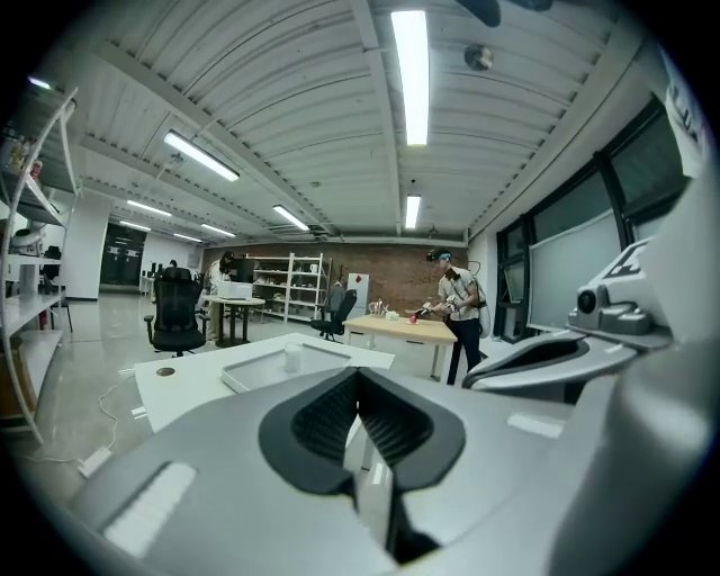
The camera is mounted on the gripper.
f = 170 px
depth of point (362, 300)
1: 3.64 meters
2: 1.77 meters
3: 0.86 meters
1
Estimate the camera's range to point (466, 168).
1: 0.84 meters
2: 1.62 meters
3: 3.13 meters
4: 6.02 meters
2
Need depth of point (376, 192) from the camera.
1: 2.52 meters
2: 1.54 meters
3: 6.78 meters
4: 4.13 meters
1
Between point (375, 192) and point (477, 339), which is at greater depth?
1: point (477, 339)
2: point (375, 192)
2
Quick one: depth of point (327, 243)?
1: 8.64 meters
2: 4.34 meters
2
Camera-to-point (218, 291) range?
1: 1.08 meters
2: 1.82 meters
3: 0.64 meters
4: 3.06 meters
2
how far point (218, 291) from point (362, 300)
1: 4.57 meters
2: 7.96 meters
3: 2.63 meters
3
